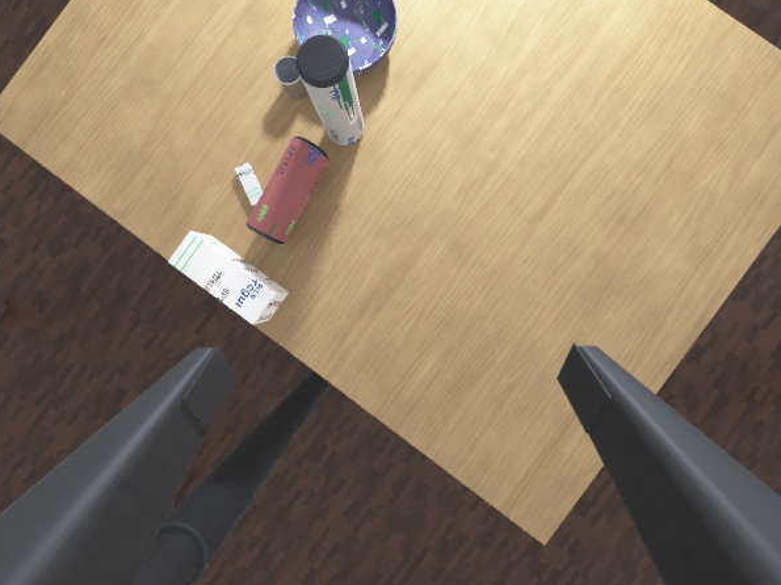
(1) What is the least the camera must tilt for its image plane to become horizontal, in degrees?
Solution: 2 degrees
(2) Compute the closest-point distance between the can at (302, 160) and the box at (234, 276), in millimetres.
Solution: 44 mm
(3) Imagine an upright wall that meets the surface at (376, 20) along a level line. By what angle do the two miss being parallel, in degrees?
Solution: 60 degrees
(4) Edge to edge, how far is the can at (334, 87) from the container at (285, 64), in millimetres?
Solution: 45 mm
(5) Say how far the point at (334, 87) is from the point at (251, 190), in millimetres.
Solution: 194 mm
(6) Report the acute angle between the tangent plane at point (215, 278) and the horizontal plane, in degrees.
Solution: 0 degrees
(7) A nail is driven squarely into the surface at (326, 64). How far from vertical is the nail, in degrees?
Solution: 0 degrees
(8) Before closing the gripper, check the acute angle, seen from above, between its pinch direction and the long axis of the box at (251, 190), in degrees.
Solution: 65 degrees
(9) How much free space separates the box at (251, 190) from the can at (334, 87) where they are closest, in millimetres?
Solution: 118 mm
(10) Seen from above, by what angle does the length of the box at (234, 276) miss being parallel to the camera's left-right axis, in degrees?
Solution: 36 degrees
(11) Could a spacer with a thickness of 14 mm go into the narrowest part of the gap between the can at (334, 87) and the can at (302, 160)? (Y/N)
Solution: Y
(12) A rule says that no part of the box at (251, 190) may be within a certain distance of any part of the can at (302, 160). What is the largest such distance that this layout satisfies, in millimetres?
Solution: 8 mm
